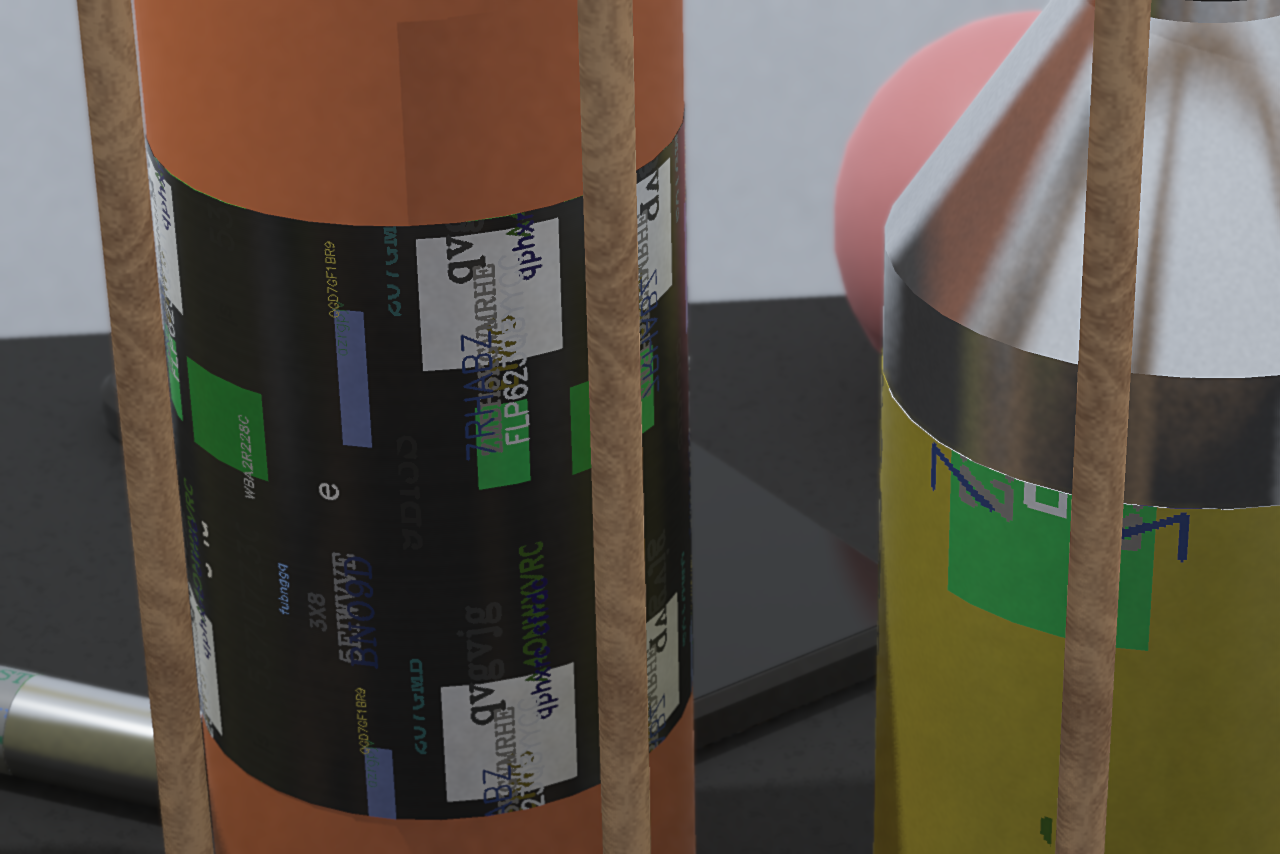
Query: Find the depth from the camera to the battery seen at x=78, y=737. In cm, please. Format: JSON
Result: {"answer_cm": 46.1}
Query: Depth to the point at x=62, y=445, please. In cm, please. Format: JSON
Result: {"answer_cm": 55.6}
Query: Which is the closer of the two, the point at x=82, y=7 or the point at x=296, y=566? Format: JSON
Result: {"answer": "point at x=82, y=7"}
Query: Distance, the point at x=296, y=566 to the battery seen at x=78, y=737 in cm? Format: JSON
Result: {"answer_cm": 9.2}
